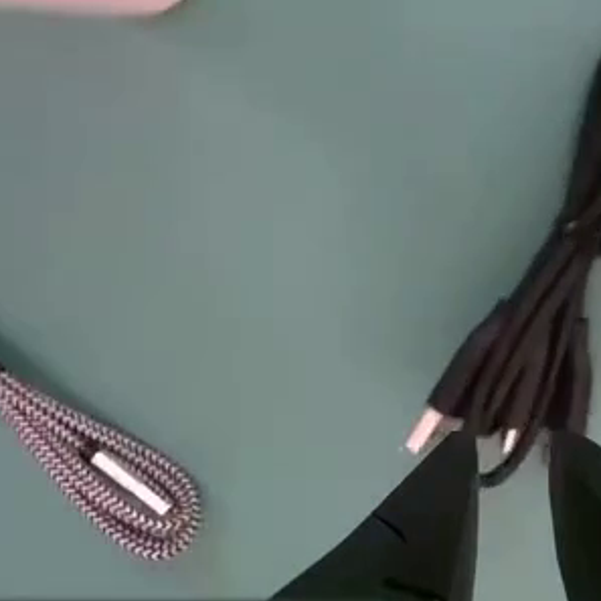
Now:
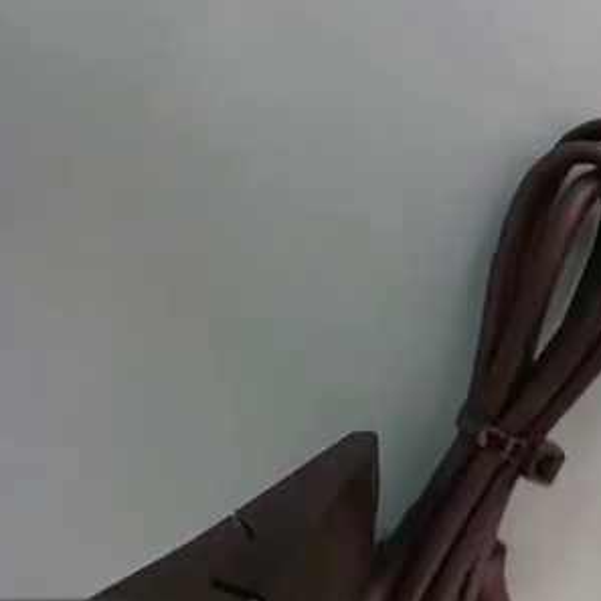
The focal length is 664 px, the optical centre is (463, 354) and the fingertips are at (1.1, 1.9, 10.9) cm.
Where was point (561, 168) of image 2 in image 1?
out of view
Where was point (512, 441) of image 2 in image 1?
[584, 230]
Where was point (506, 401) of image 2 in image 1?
[584, 205]
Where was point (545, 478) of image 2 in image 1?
out of view
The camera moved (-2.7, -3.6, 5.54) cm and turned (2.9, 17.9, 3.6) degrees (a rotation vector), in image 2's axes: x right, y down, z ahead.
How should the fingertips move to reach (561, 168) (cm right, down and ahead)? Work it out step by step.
Match in image 1: out of view, so can't triangulate
Depth ≈ 9.9 cm
Right of the camera = (x - centre x) · depth / focal length = (561 - 463) · 9.9 / 664 = 1.5 cm
Down from the camera = (y - centre y) · depth / focal length = (168 - 354) · 9.9 / 664 = -2.8 cm
Offset = (right, down, depth) - fingertips = (1.5, -2.8, 9.9) - (1.1, 1.9, 10.9) = (0.4, -4.7, -1.0) cm
Would the fingertips close on that exact spot? no
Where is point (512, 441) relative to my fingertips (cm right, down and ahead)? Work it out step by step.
Match in image 1: (584, 230)
Lens distortion: small
Corrected for the turn = (584, 230) rotated by (-2.9, -17.9, -3.6) degrees = (368, 265)
Parallax in y = 265 - 441 = -176 px
Pixels from centre = 265 - 354 = -89 px
Depth = (focal length · move down - pixels from centre · move ahead) / parallax = (664 · (-3.6) - (-89) · 5.54) / (-176) = (-2390.4 - (-493.06)) / (-176) = -1897.34 / (-176) = 10.8 cm
Right of the camera = (x - centre x) · depth / focal length = (512 - 463) · 10.8 / 664 = 0.8 cm
Down from the camera = (y - centre y) · depth / focal length = (441 - 354) · 10.8 / 664 = 1.4 cm
Offset = (right, down, depth) - fingertips = (0.8, 1.4, 10.8) - (1.1, 1.9, 10.9) = (-0.3, -0.5, -0.1) cm
Would the fingertips close on that exact spot? yes
